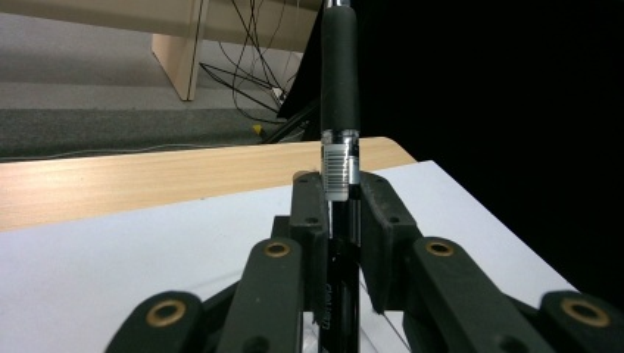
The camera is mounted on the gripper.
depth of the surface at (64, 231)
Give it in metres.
roughly 0.237 metres

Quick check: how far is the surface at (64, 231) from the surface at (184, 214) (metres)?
roughly 0.088 metres

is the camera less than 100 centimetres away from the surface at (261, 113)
no

